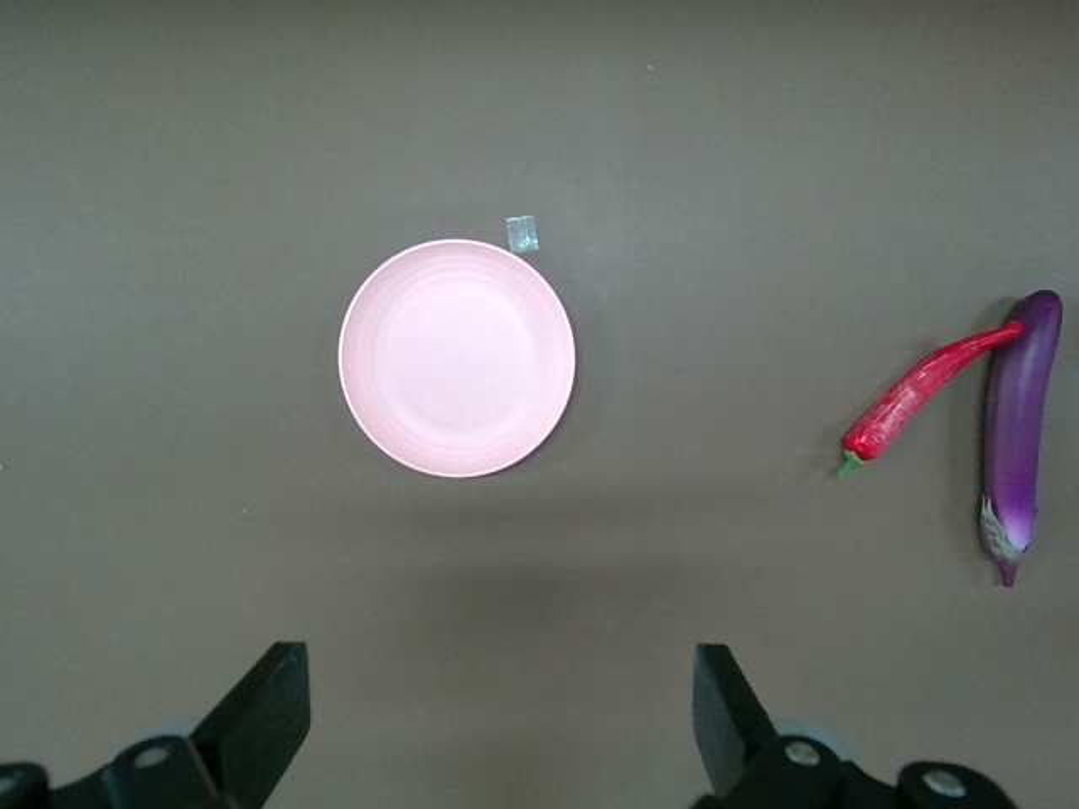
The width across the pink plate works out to 0.193 m.
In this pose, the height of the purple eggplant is 0.032 m.
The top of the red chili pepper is 0.024 m above the table.
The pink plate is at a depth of 0.557 m.
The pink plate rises 0.025 m from the table.
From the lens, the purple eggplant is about 0.525 m away.
